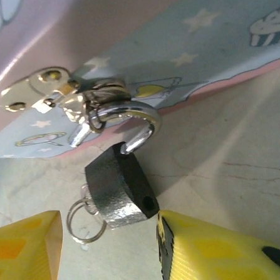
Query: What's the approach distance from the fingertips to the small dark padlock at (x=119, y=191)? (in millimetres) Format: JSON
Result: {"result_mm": 9}
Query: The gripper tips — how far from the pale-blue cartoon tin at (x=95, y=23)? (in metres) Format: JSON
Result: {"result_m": 0.073}
